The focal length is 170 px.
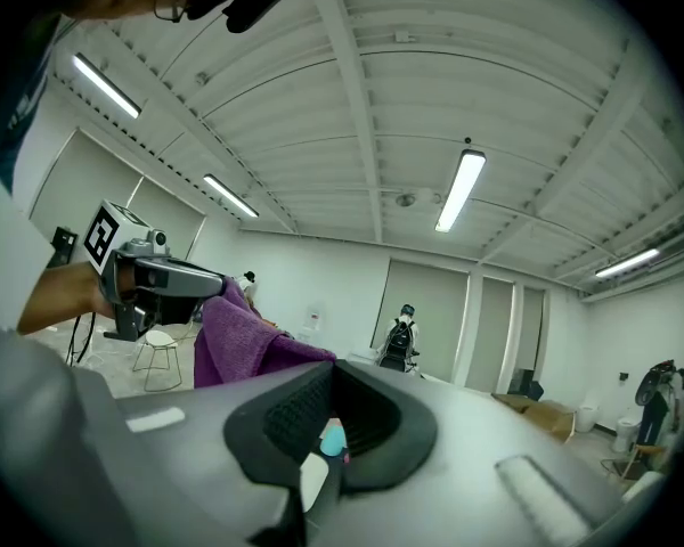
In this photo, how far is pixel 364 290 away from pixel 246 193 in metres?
2.954

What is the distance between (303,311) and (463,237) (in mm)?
3281

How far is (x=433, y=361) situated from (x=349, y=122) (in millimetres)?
3723

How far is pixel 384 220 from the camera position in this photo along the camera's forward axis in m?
2.823

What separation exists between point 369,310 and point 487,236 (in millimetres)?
2412

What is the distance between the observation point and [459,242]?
2763 mm

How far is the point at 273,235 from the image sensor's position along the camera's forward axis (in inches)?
161.58

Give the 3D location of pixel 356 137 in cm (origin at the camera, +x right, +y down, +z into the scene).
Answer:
(15.3, -134.9, 144.9)

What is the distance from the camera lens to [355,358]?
2476mm

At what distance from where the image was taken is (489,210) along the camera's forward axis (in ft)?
5.934

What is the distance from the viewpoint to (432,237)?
289.4 cm

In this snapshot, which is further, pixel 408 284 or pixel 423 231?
pixel 408 284

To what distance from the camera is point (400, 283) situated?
129.97 inches

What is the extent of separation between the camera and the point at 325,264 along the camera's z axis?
3601mm

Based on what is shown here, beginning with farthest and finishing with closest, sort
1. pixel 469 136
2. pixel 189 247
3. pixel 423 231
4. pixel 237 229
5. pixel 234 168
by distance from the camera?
1. pixel 237 229
2. pixel 189 247
3. pixel 423 231
4. pixel 234 168
5. pixel 469 136

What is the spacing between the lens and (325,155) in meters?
1.761

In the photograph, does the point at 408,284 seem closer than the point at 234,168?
No

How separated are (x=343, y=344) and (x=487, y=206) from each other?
3148mm

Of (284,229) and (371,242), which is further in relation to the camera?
(284,229)

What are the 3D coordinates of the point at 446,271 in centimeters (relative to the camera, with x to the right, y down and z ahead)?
(207.6, -3.7, 315.7)

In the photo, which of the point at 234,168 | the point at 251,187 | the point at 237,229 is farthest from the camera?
the point at 237,229

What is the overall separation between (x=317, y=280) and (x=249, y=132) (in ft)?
9.074

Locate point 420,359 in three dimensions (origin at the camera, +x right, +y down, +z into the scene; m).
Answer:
(1.444, 1.573, 2.834)
